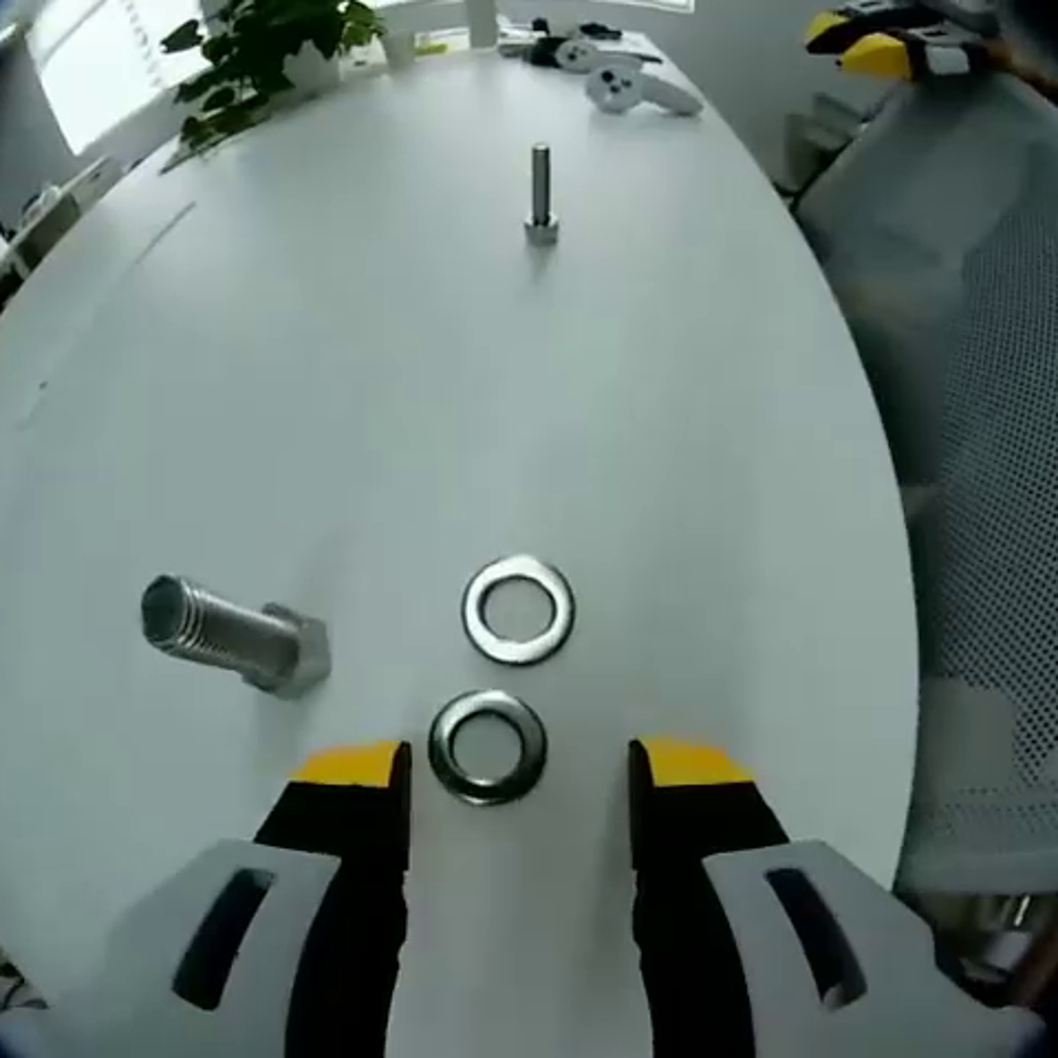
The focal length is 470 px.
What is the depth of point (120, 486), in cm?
17.8
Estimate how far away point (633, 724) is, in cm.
13.6
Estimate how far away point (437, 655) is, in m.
0.146
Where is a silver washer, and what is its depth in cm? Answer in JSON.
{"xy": [514, 651], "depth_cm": 14.4}
